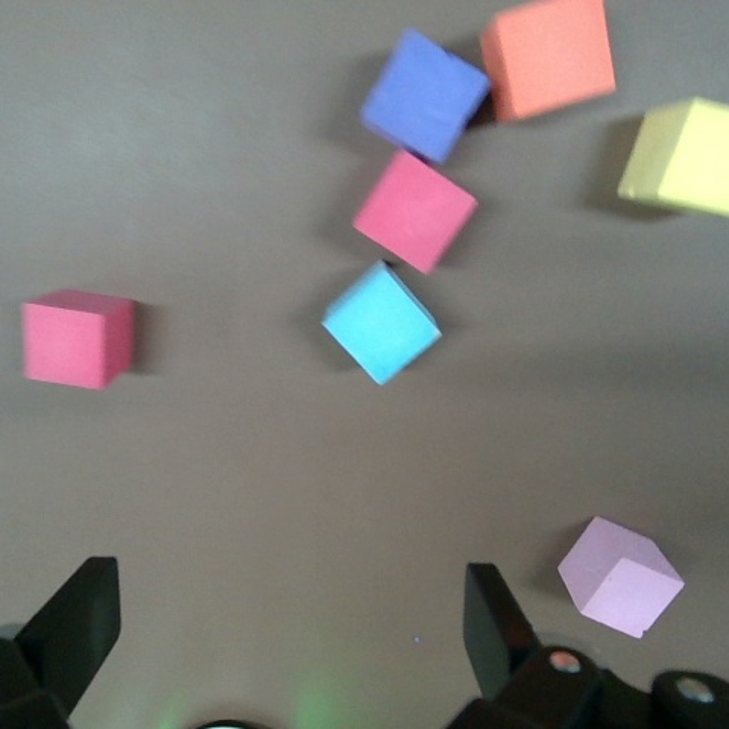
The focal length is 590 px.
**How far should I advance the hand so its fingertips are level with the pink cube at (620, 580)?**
299 millimeters.

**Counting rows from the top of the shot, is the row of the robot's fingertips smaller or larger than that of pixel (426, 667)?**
Smaller.

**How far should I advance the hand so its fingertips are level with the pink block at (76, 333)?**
275 millimeters.

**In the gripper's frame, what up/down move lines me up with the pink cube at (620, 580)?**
Down 134 millimeters.

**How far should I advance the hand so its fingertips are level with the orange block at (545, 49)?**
219 millimeters.

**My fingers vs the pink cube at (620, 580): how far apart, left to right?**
Right 245 millimeters.

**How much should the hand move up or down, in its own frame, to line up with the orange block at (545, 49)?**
Up 243 millimeters.

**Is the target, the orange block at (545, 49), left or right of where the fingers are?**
Right.

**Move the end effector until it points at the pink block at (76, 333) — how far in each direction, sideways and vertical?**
Left 177 millimeters, up 66 millimeters.

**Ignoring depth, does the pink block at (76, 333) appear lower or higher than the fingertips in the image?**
Higher.

